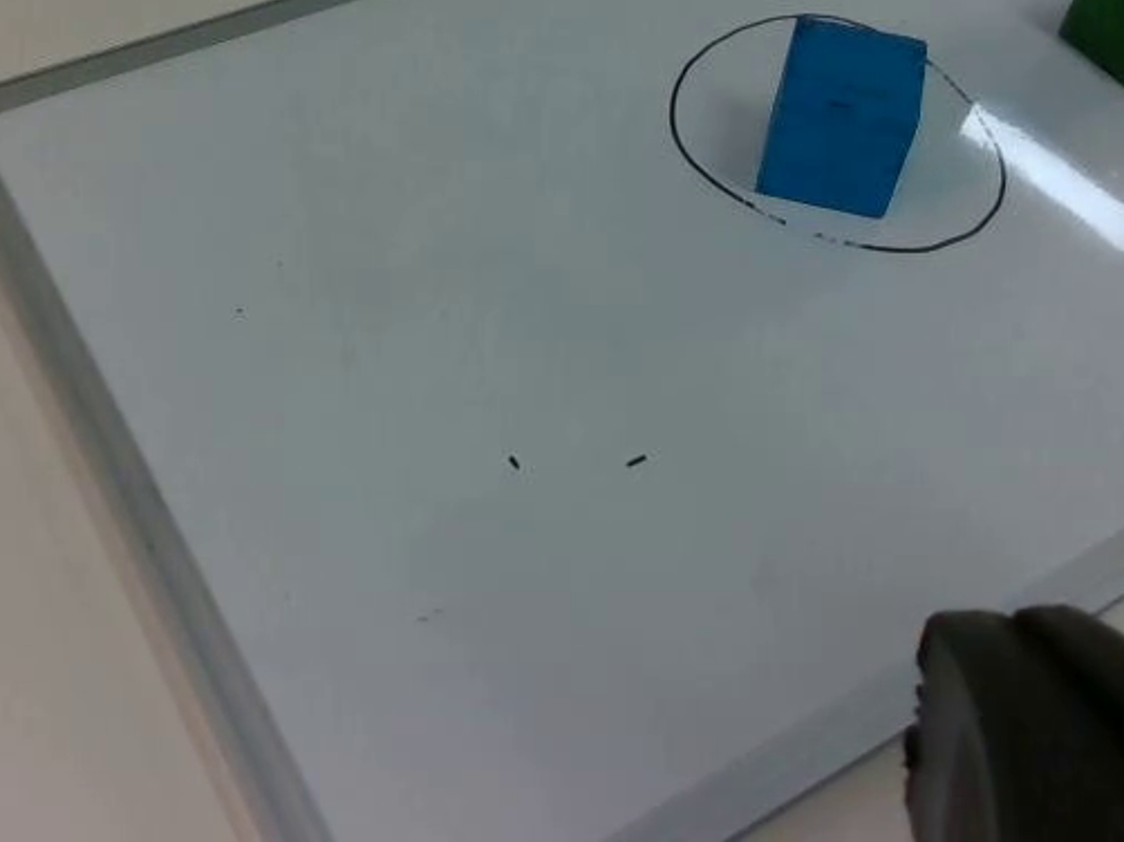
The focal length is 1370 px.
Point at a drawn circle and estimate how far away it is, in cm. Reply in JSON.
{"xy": [829, 227], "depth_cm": 52.7}
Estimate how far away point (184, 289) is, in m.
0.497
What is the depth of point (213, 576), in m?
0.422
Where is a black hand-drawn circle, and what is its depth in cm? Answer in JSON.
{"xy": [1004, 175], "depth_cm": 55.0}
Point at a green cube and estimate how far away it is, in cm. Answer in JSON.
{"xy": [1122, 23], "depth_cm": 57.4}
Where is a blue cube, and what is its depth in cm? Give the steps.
Position in the image: (849, 92)
Edges: (825, 207), (865, 28)
Size in the image = √((865 - 825)² + (207 - 28)²) = 183 px
Real size ≈ 6.8 cm
Distance = focal length · real size / size in the image = 1370 · 6.8 / 183 = 50.9 cm
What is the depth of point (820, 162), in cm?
51.2
